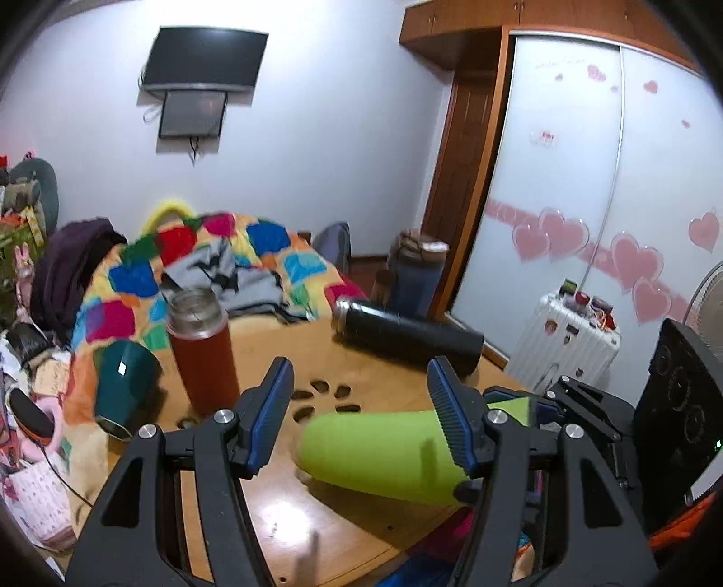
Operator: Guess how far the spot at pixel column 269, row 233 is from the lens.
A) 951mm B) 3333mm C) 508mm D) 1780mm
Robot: A) 951mm
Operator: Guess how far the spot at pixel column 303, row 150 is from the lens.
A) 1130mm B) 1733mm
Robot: B) 1733mm
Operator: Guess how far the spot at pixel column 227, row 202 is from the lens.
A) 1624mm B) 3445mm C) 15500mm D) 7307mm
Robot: A) 1624mm
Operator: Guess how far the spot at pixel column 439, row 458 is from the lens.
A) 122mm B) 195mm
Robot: A) 122mm
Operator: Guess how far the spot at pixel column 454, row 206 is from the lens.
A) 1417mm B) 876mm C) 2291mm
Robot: C) 2291mm
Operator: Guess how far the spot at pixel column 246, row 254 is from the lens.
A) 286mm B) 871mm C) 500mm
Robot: B) 871mm
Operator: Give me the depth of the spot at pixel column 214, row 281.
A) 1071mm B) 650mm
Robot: B) 650mm
